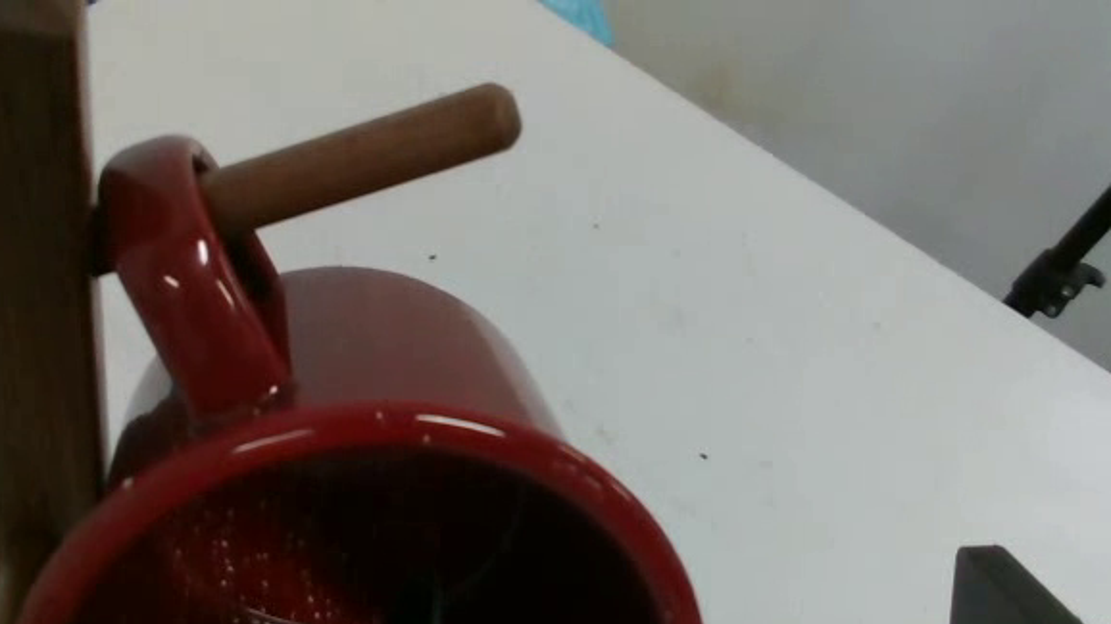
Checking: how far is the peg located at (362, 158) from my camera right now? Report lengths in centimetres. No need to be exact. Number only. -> 15
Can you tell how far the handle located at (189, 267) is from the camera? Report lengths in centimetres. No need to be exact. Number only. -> 16
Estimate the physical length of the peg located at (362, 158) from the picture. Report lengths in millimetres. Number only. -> 45
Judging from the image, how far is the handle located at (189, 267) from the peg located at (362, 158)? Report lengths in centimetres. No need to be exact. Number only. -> 3
